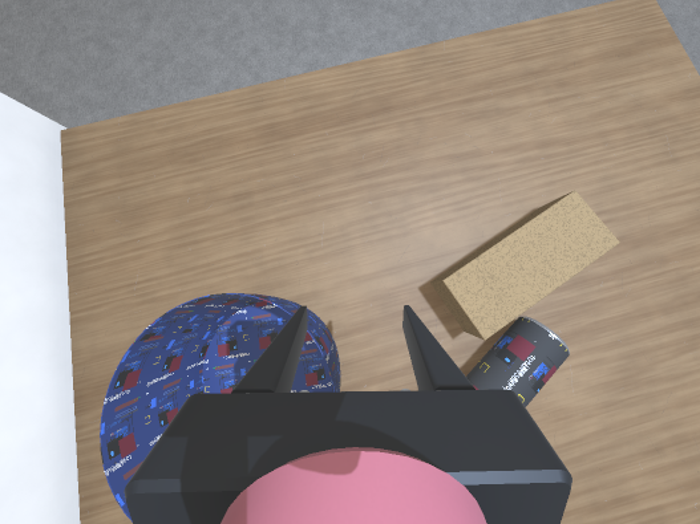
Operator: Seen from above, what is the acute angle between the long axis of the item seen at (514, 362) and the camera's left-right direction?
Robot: around 44 degrees
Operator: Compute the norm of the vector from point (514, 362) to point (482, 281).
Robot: around 101 millimeters
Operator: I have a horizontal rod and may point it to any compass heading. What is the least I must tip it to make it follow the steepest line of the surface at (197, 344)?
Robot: around 83 degrees
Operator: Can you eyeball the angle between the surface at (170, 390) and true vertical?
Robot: around 5 degrees
